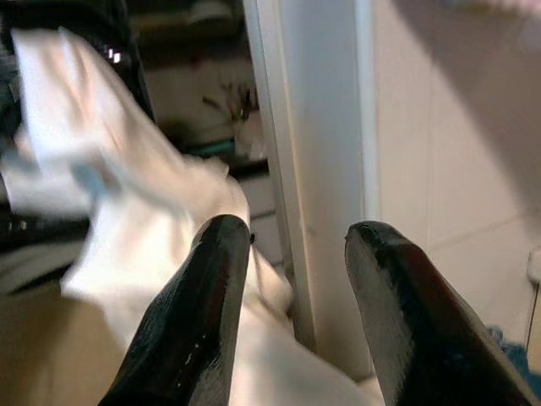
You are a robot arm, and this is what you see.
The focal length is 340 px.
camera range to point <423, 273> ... 0.069 meters.
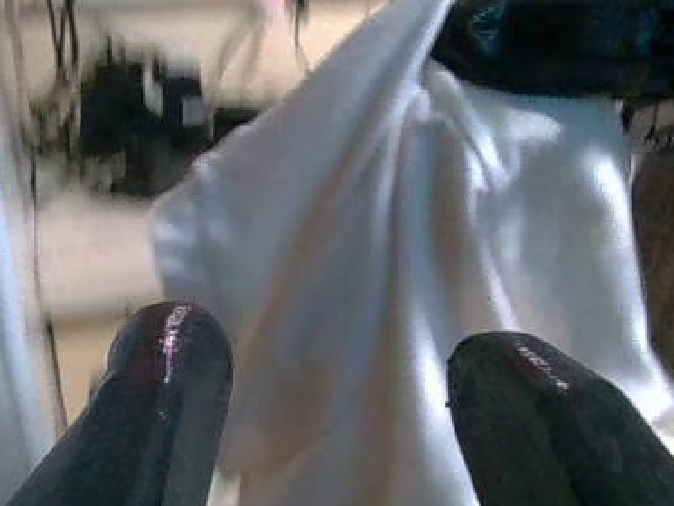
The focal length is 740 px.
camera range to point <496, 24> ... 0.211 meters.
